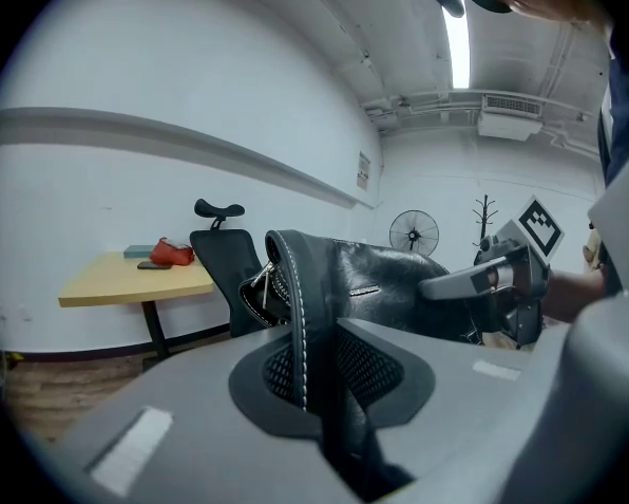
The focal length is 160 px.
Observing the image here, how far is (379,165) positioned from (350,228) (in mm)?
1376

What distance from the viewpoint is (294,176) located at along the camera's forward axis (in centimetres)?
142.1

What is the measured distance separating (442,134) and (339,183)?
7.098ft

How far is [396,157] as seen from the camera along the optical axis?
2.376 m

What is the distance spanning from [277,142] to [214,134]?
470 millimetres

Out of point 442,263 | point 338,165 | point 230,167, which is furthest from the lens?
point 442,263

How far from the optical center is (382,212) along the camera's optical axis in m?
2.615

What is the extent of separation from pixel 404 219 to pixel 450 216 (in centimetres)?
72.9

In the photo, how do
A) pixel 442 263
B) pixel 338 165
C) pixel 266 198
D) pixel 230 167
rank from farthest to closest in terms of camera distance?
pixel 442 263
pixel 338 165
pixel 266 198
pixel 230 167

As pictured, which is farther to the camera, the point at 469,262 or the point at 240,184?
the point at 469,262

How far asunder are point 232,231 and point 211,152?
0.551 metres

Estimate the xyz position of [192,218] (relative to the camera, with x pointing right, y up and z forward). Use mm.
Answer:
(-775, 207, 867)

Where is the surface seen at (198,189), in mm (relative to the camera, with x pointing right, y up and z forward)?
(-740, 388, 854)

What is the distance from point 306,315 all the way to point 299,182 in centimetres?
156.8

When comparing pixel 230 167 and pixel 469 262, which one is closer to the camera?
pixel 230 167

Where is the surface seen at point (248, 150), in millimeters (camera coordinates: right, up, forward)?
(-457, 684, 930)

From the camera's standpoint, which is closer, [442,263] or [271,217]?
[271,217]

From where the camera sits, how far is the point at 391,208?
98.75 inches

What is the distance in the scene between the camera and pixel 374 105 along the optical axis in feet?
5.707

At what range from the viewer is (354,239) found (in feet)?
8.014

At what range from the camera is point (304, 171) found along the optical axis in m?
1.316

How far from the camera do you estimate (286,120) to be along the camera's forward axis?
1.049 m

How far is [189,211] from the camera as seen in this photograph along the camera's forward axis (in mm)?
844
